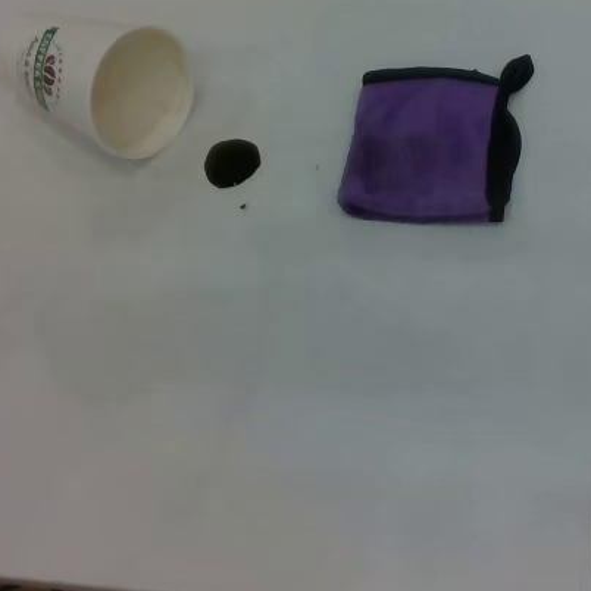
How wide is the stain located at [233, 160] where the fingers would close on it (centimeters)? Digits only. 3.7
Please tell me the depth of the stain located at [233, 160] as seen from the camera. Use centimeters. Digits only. 61.2
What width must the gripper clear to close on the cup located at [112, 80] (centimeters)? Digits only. 7.4
